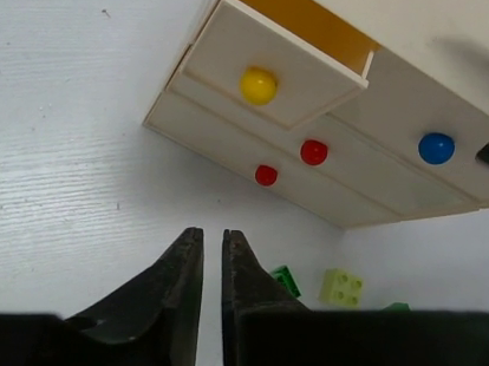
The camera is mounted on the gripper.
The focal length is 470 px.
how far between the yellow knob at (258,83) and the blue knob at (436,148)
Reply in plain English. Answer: Approximately 11.3 cm.
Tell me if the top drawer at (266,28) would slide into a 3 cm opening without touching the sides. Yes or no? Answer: No
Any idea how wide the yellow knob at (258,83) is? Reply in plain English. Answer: Looks like 1.7 cm.
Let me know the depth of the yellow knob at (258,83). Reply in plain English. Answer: Around 22.6 cm.
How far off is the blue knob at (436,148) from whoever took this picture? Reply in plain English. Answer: That's 26.2 cm.
